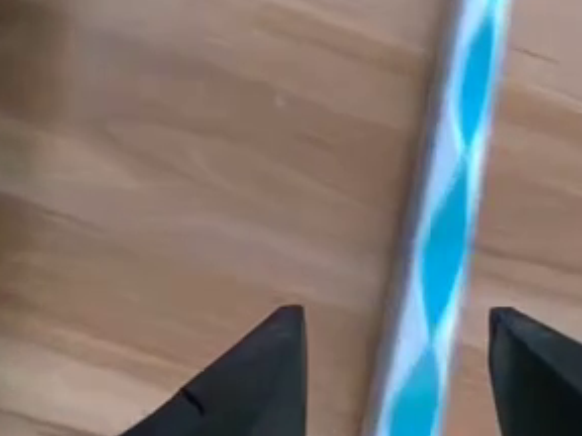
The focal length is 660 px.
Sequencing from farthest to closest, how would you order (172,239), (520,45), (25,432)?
(25,432) → (172,239) → (520,45)

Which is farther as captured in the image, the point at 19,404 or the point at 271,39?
the point at 19,404

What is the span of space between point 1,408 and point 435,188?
11.0 centimetres

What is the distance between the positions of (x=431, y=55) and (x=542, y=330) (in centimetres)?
5.4

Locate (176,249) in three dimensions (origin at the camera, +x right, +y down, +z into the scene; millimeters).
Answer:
(-23, 6, 138)

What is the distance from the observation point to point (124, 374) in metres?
0.152

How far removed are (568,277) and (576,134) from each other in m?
0.031

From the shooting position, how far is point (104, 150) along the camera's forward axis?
131 mm

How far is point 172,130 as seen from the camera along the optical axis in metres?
0.129

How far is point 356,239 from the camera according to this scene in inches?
5.25

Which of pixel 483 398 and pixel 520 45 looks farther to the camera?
pixel 483 398

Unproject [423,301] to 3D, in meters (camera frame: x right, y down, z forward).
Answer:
(0.027, 0.017, 0.132)

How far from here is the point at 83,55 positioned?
124mm

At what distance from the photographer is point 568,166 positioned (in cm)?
12.6

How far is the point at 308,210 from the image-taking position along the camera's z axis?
0.434 ft

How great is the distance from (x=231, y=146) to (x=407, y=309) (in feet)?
0.157

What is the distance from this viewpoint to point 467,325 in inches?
5.47

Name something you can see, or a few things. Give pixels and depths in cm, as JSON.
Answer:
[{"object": "blue-and-white striped straw", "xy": [439, 219], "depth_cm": 12.7}]
